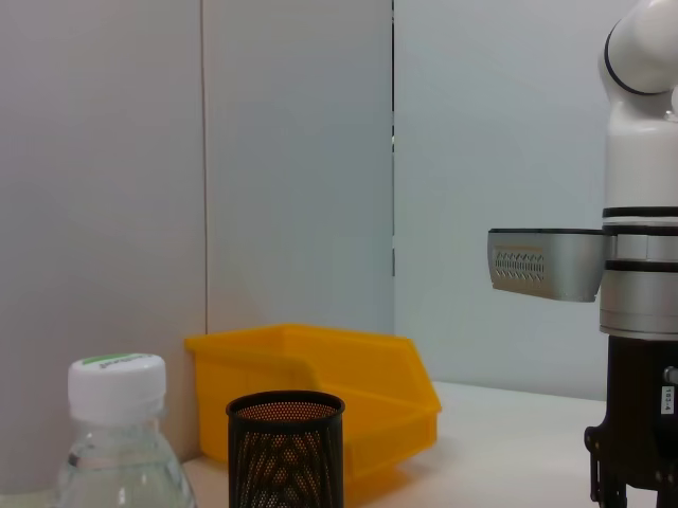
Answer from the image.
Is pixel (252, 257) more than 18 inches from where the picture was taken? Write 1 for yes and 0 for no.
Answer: 1
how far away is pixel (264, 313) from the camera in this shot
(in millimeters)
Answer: It's about 750 millimeters away.
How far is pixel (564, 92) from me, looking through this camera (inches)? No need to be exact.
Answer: It's roughly 35 inches from the lens.
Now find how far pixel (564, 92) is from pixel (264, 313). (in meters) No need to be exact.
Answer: 0.51 meters or so.
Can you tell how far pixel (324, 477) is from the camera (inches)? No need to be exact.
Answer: Maybe 17 inches.
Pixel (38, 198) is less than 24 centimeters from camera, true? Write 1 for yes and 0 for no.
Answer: 0
